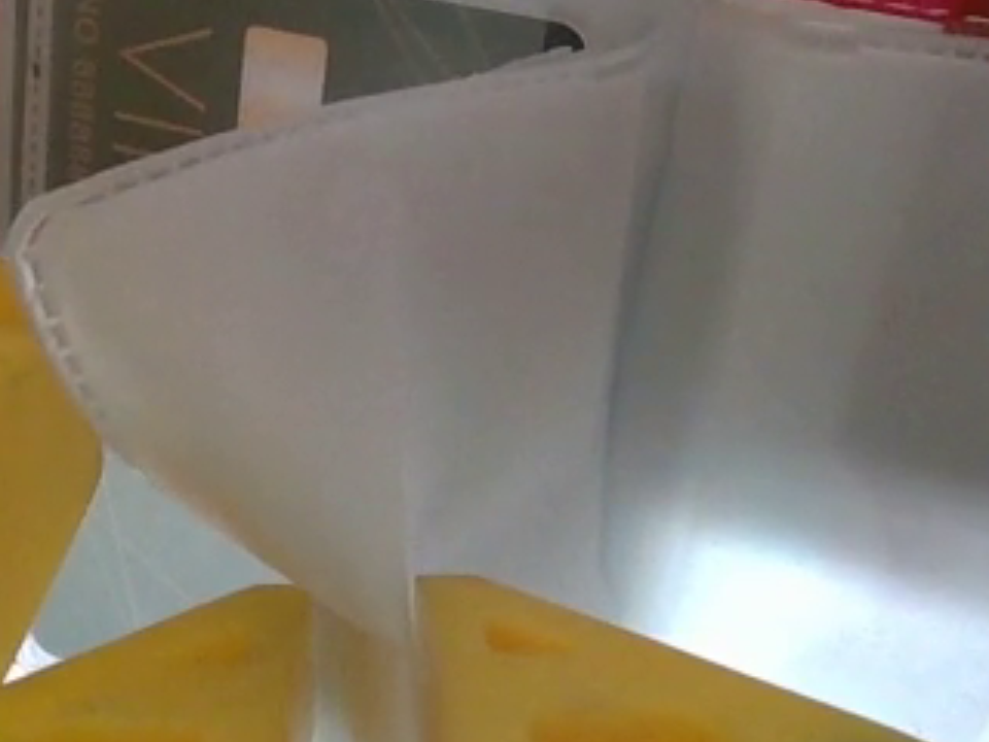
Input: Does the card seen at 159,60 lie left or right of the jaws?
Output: left
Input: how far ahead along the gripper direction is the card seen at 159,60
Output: approximately 4.7 centimeters
